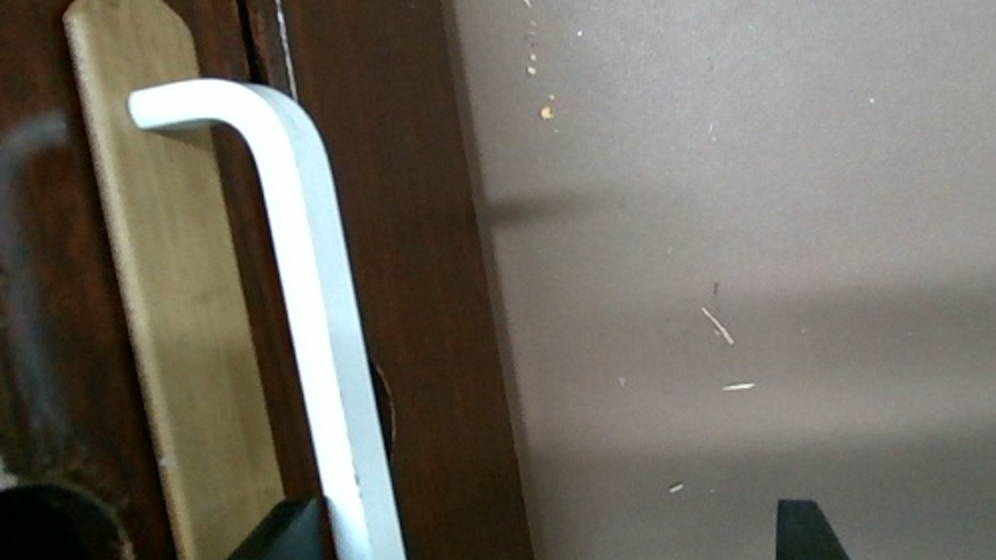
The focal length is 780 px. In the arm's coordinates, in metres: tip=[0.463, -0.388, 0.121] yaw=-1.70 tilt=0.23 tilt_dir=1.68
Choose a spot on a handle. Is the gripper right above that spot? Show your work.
Handle: at (313, 321)
Where the gripper would land: (648, 345)
Gap right in the picture: about -0.039 m
Gap up in the picture: about 0.047 m
Picture right, in the arm's axes = (cos(yaw), sin(yaw)) = (cos(-1.70), sin(-1.70)) = (-0.129, -0.992)
Picture up, in the arm's axes = (-sin(yaw), cos(yaw)) = (0.992, -0.129)
Move = gap right * picture right + gap up * picture up = -0.039 * (-0.129, -0.992) + 0.047 * (0.992, -0.129) = (0.052, 0.033) m
Target = tip + move = (0.463, -0.388) + (0.052, 0.033) = (0.515, -0.355) m
Distance to move = sqrt(0.052^2 + 0.033^2) = 0.062 m
Lined up (within 0.02 m)? 0.062 >= 0.02, so no
